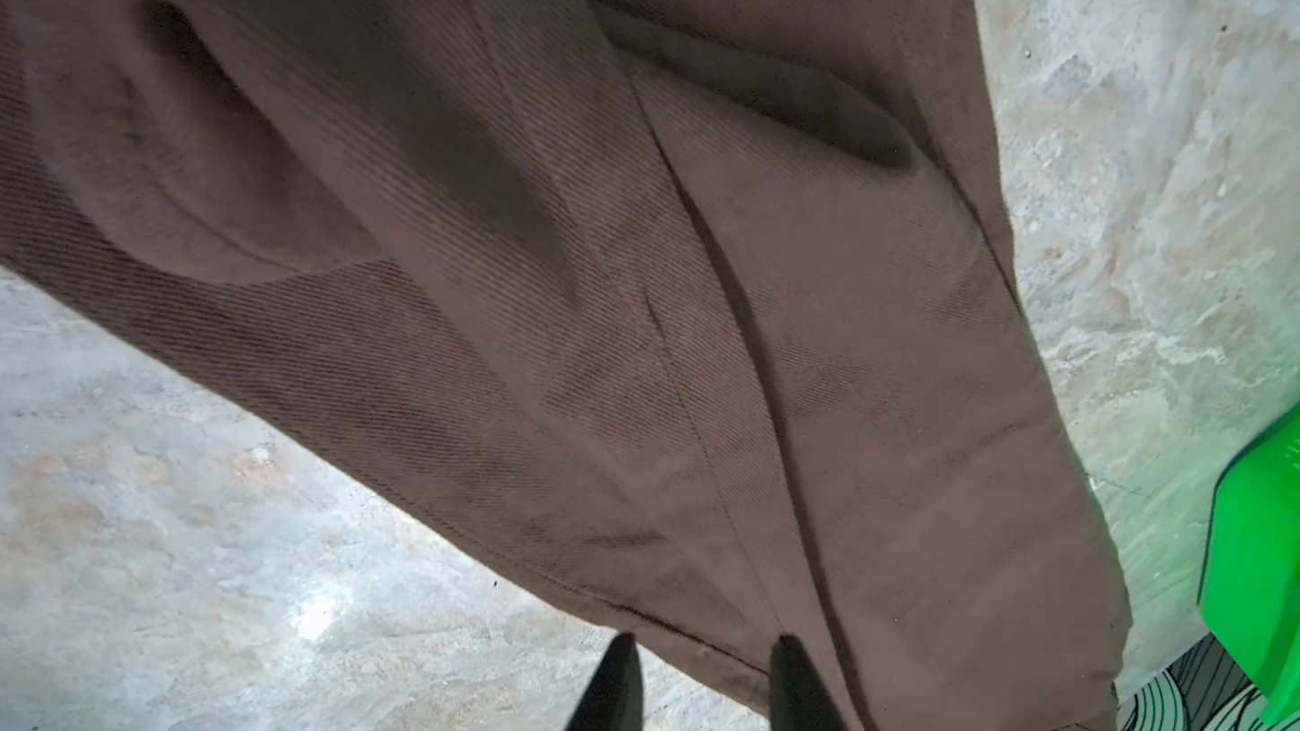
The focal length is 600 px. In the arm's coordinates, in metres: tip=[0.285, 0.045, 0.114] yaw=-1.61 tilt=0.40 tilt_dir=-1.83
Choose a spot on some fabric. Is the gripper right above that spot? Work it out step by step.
Fabric: pixel (462, 233)
Where the gripper would land: (574, 358)
Offset right in the picture ≈ -0.021 m
Offset up in the picture ≈ 0.039 m
Picture right, in the arm's axes = (cos(yaw), sin(yaw)) = (cos(-1.61), sin(-1.61)) = (-0.039, -0.999)
Picture up, in the arm's axes = (-sin(yaw), cos(yaw)) = (0.999, -0.039)
Move = offset right × picture right + offset up × picture up = -0.021 × (-0.039, -0.999) + 0.039 × (0.999, -0.039) = (0.040, 0.019) m
Goal = tip + move = (0.285, 0.045) + (0.040, 0.019) = (0.325, 0.064) m
Length of the move = √(0.040² + 0.019²) = 0.044 m
Lined up (within 0.02 m)? 0.044 ≥ 0.02, so no
